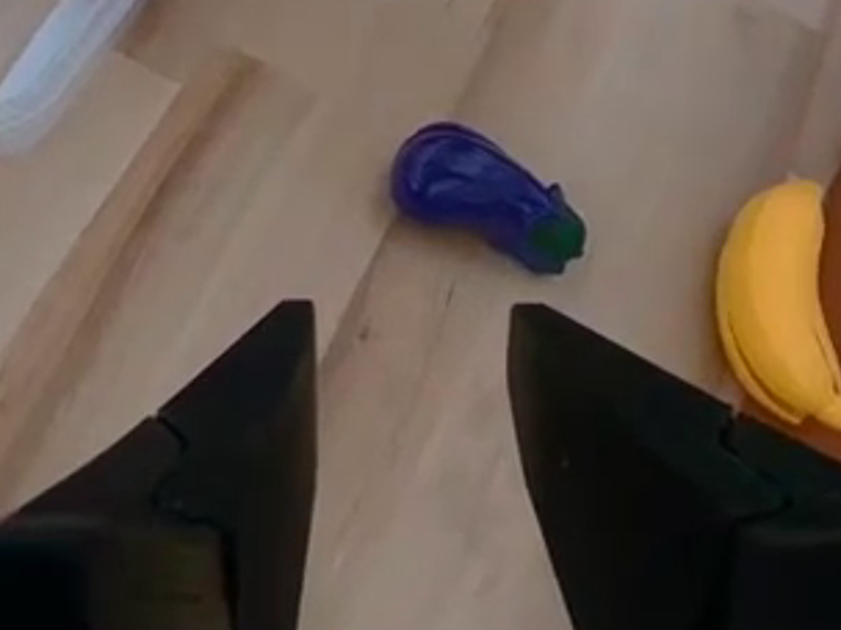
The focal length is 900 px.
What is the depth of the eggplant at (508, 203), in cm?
32.2
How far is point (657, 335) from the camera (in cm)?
33.5
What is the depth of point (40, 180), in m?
0.308
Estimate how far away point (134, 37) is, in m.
0.334
